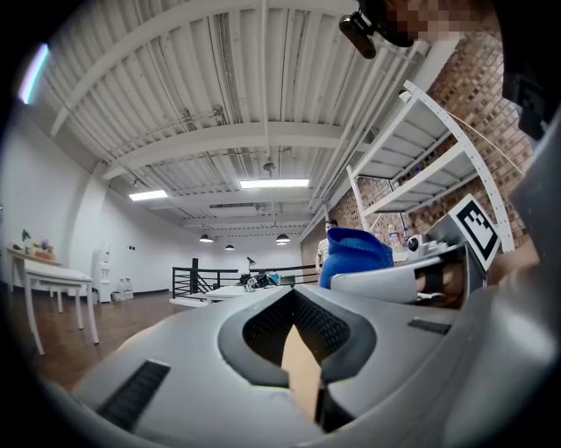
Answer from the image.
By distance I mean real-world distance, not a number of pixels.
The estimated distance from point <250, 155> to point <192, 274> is 3.23 meters.
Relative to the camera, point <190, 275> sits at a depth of 2.84 meters.
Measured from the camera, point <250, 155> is 2.20 meters away.
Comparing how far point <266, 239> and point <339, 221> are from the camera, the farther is point <266, 239>.
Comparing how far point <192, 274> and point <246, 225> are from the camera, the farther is point <246, 225>.
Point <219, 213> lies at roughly 3.80 meters from the camera.
